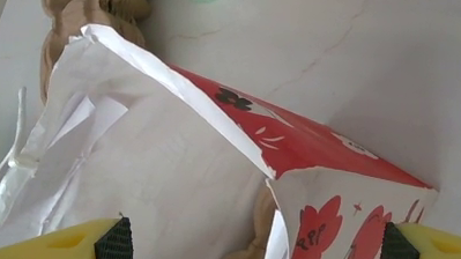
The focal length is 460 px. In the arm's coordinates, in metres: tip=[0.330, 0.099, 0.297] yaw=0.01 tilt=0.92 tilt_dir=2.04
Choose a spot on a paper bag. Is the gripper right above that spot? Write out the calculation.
Paper bag: pixel (103, 165)
Spot straight below the gripper: (453, 235)
Error right in the picture: about -0.152 m
Error up in the picture: about 0.037 m
Picture right, in the arm's axes = (cos(yaw), sin(yaw)) = (cos(0.01), sin(0.01)) = (1.000, 0.010)
Picture up, in the arm's axes = (-sin(yaw), cos(yaw)) = (-0.010, 1.000)
Move = error right * picture right + error up * picture up = -0.152 * (1.000, 0.010) + 0.037 * (-0.010, 1.000) = (-0.152, 0.035) m
Goal = tip + move = (0.330, 0.099) + (-0.152, 0.035) = (0.178, 0.134) m
Distance to move = sqrt((-0.152)^2 + 0.035^2) = 0.156 m
Lined up (within 0.02 m)? 0.156 >= 0.02, so no
